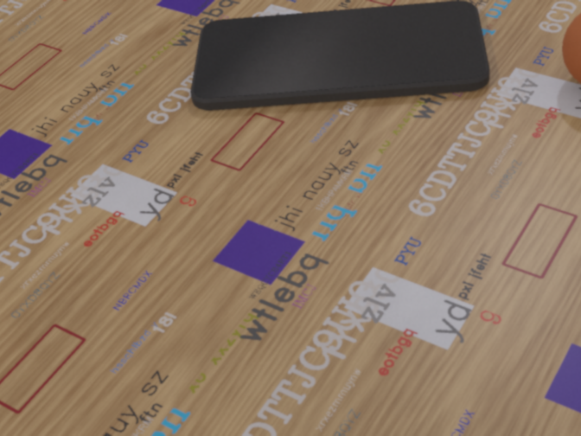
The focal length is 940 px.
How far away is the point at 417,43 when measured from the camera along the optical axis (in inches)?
20.12

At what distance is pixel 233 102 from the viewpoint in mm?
498

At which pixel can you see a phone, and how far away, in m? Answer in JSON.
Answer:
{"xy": [340, 55], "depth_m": 0.511}

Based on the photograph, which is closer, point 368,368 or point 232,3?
point 368,368

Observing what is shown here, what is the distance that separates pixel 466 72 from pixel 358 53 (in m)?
0.06

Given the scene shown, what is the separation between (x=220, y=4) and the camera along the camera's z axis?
1.892 ft

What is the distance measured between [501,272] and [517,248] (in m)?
0.02

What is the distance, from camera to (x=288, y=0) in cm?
57.1

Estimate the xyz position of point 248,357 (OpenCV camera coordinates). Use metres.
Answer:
(-0.017, 0.057, 0.387)

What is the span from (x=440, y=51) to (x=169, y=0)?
183 millimetres

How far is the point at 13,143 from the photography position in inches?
19.87

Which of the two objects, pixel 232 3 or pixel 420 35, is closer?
pixel 420 35

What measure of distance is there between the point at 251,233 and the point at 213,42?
147mm

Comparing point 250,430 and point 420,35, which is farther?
point 420,35

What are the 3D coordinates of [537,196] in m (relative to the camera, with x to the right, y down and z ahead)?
(0.114, -0.010, 0.431)

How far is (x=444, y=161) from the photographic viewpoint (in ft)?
1.49

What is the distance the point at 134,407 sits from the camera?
0.38 m

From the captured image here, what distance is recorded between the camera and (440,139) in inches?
18.36
